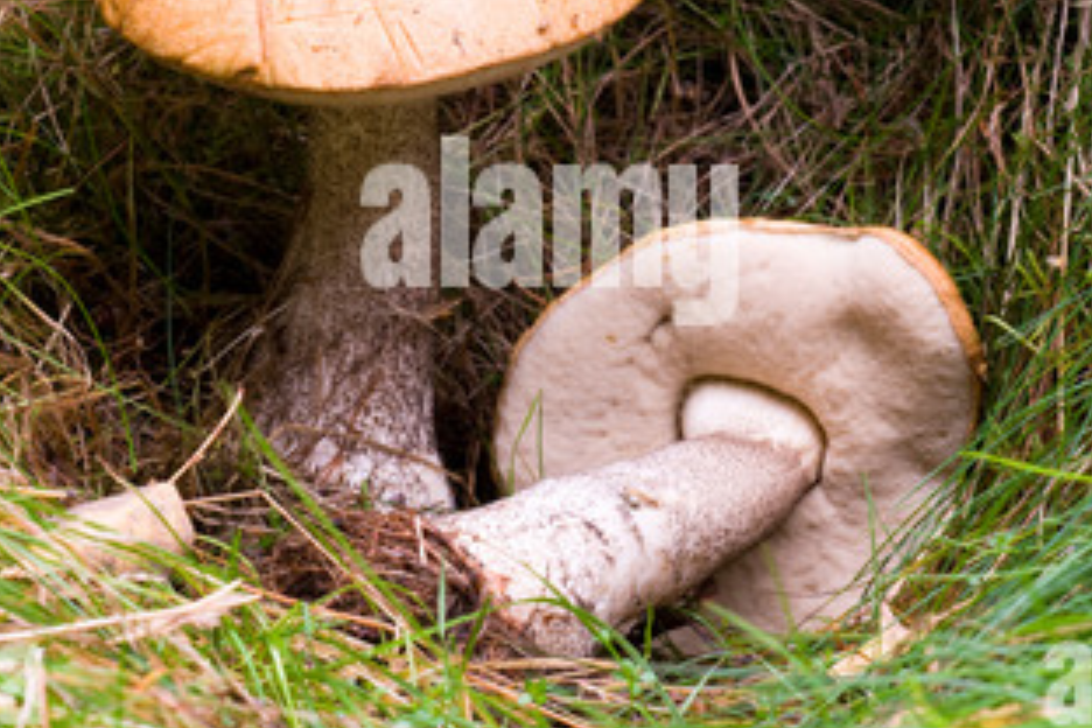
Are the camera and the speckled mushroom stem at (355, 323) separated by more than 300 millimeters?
yes

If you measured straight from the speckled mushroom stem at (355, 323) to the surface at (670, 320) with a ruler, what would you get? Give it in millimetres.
80 millimeters

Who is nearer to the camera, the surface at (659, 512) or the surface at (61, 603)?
Going with the surface at (61, 603).

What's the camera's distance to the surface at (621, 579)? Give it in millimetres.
It's roughly 484 millimeters from the lens.

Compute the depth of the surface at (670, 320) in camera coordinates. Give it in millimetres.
The surface at (670, 320) sits about 527 millimeters away.

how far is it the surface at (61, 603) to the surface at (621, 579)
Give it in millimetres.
They're about 122 millimeters apart.

